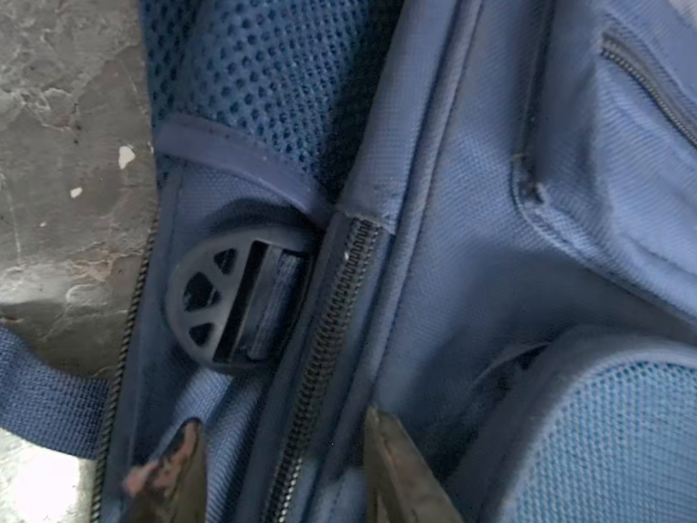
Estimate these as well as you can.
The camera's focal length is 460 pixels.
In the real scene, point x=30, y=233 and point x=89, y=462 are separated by 66 mm, point to point.
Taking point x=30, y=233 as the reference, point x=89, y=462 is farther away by 24 mm.
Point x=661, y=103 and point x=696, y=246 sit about 34 mm from each other.
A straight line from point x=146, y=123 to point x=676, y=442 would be 149 mm long.
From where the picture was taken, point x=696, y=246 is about 124 mm away.
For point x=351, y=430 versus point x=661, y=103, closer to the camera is point x=351, y=430.
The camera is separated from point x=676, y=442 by 121 mm.
